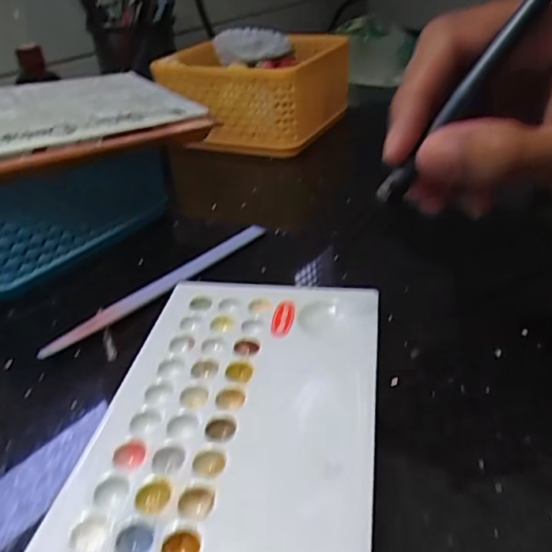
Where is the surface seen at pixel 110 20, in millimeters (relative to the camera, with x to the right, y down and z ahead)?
(-171, -263, 556)

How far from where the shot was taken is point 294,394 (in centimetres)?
19.0

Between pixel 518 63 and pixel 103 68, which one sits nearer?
pixel 518 63

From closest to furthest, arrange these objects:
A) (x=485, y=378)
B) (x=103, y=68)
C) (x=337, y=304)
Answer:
(x=485, y=378) < (x=337, y=304) < (x=103, y=68)

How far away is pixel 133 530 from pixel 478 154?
160mm

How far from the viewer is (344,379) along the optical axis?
0.194 m

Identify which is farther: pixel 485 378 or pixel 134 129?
pixel 134 129

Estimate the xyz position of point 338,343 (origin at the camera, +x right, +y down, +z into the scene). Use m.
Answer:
(0.024, 0.026, 0.210)

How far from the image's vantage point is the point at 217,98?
0.412 meters

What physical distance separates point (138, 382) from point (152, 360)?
1.2 cm

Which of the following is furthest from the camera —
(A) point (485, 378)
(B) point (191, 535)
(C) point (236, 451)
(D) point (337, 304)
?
(D) point (337, 304)

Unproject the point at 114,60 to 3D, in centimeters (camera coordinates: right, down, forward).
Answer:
(-17.1, -22.8, 56.9)

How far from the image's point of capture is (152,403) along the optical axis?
193mm

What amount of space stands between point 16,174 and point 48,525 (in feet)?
0.533

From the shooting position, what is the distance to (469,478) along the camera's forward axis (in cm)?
17.0

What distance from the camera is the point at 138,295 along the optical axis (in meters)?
0.257

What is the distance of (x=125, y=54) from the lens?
1.825ft

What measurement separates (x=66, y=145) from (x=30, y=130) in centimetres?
1.9

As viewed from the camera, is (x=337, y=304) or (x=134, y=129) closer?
(x=337, y=304)

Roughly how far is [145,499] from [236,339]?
0.075m

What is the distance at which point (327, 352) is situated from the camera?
0.207m

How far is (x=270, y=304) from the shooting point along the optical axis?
238 millimetres

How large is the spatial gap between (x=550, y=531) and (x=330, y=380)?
79mm
